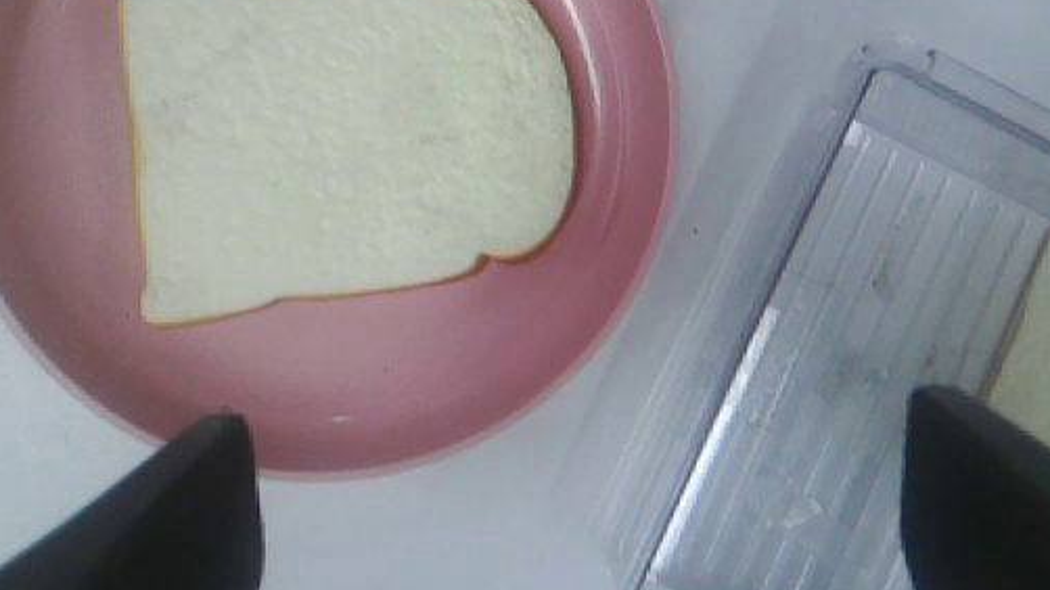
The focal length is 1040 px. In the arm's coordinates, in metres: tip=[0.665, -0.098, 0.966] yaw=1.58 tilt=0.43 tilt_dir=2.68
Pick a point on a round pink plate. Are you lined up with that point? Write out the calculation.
Round pink plate: at (26, 9)
Going straight down, the gripper lands at: (411, 313)
Gap right in the picture ≈ -0.110 m
Gap up in the picture ≈ 0.089 m
Picture right, in the arm's axes = (cos(yaw), sin(yaw)) = (cos(1.58), sin(1.58)) = (-0.009, 1.000)
Picture up, in the arm's axes = (-sin(yaw), cos(yaw)) = (-1.000, -0.009)
Move = gap right × picture right + gap up × picture up = -0.110 × (-0.009, 1.000) + 0.089 × (-1.000, -0.009) = (-0.088, -0.111) m
New position = tip + move = (0.665, -0.098) + (-0.088, -0.111) = (0.577, -0.209) m
Distance to move = √((-0.088)² + (-0.111)²) = 0.142 m
Lined up (within 0.02 m)? 0.142 ≥ 0.02, so no
